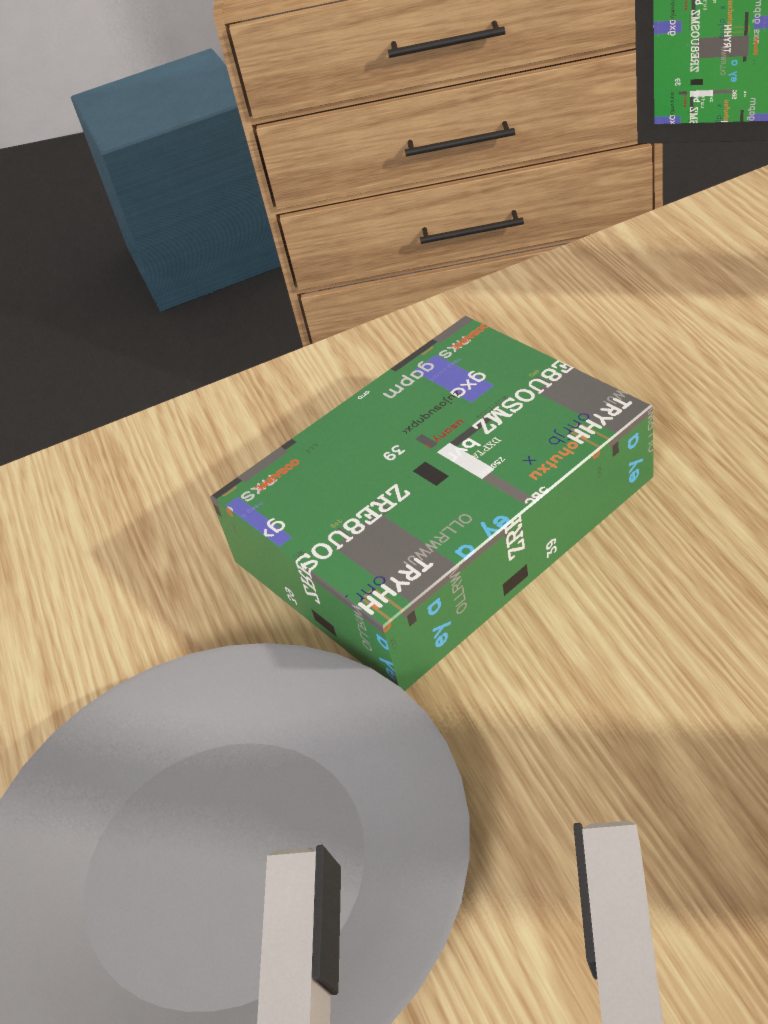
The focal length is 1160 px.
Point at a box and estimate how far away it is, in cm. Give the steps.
Location: (436, 495)
Endpoints: (292, 607), (570, 367)
Apparent span = sqrt((570 - 292)^2 + (607 - 367)^2) = 367 px
Physical span ≈ 18.6 cm
Depth = focal length * physical span / apparent span = 1160 * 18.6 / 367 = 58.8 cm
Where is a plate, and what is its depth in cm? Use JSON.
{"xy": [195, 829], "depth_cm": 48.9}
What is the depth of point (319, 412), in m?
0.677
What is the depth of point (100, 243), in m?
2.719
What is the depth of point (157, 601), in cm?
59.2
